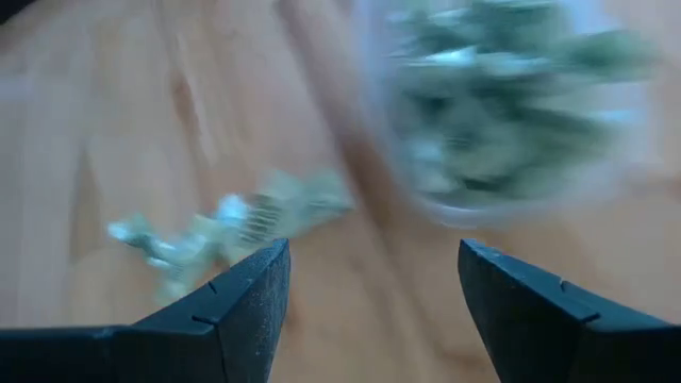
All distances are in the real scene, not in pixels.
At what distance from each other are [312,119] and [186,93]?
0.12 m

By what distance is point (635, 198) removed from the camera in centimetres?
15.8

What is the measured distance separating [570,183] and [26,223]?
39.5 centimetres

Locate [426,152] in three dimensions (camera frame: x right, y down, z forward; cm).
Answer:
(3.9, -1.9, 16.6)

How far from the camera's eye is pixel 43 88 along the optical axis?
0.34 meters

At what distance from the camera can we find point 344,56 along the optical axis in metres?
0.24

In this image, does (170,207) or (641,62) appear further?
(170,207)

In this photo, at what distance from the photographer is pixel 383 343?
17.1cm

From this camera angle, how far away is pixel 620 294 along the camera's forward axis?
0.487 ft

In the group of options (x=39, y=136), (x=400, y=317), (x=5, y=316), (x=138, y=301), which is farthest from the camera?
(x=39, y=136)

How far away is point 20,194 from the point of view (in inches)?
11.78

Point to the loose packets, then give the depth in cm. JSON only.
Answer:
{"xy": [229, 229], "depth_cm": 20.1}

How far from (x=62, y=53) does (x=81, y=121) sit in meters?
0.11

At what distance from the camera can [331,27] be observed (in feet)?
0.83

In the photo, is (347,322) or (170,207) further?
(170,207)

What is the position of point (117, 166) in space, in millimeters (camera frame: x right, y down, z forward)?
(-181, -21, 272)

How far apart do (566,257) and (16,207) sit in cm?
41.0

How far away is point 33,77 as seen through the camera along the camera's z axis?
0.36 meters
